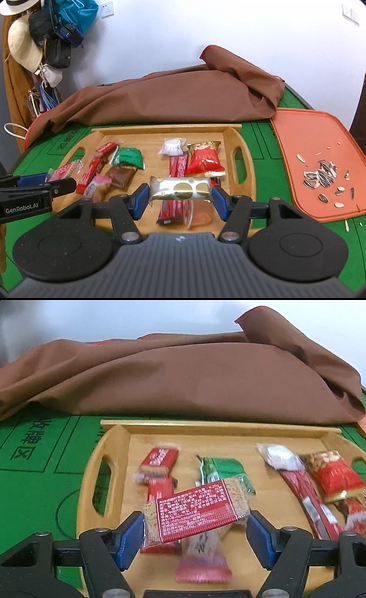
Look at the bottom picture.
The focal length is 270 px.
From the lens, the tray @ (327, 436) is about 0.397m away.
Comparing the red wafer @ (196, 513) with point (20, 300), the nearer to the camera is the red wafer @ (196, 513).
In this image, the depth of point (226, 323) is roughly 0.860m.
The camera sees point (362, 364) at a depth of 0.936m.
Point (319, 554) appears at a camera distance of 0.089m.
Point (174, 464) is at a depth of 0.326m.
Point (297, 415) is at a depth of 0.444m.
